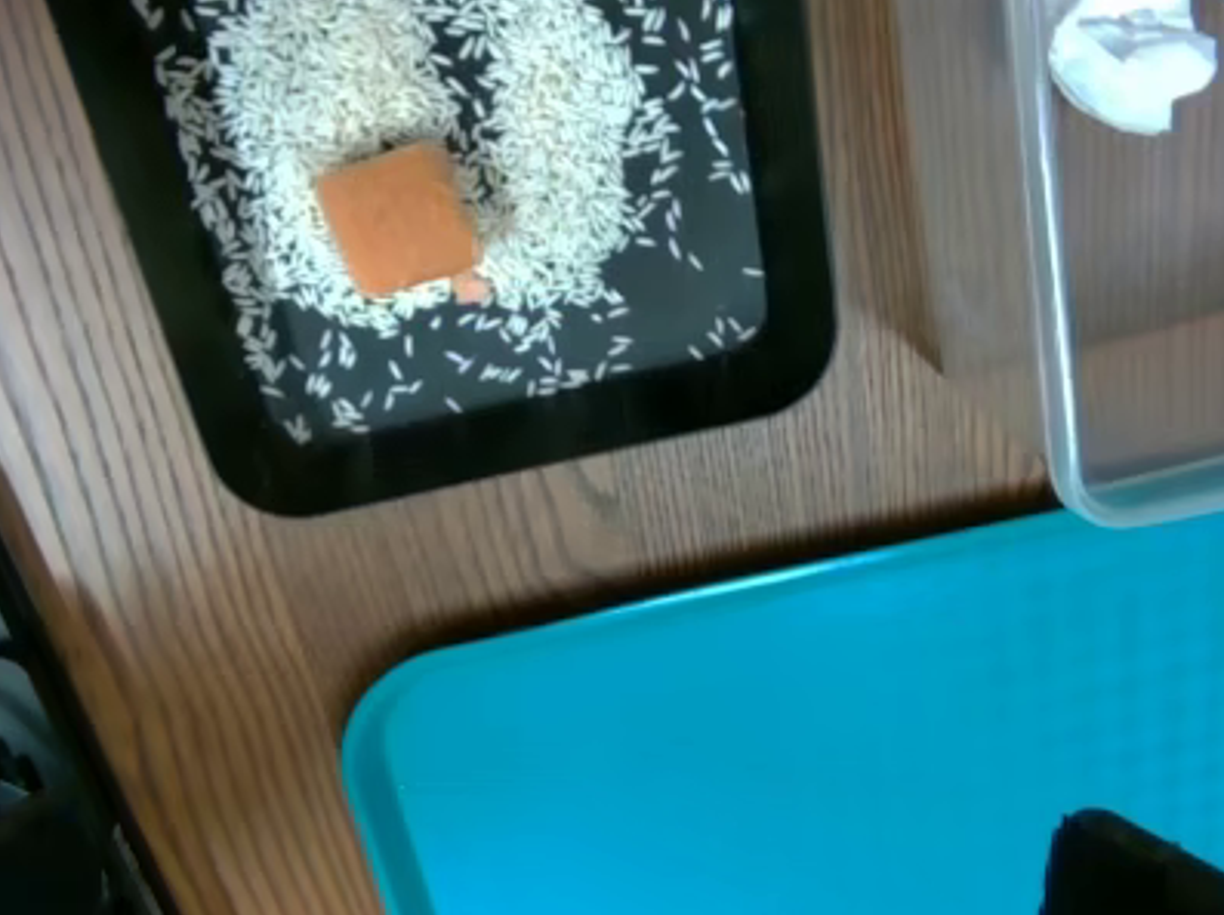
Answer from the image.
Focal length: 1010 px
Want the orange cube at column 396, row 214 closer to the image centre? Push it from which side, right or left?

Left

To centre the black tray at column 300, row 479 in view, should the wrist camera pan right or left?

Left

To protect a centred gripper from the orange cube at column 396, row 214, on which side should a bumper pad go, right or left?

Left

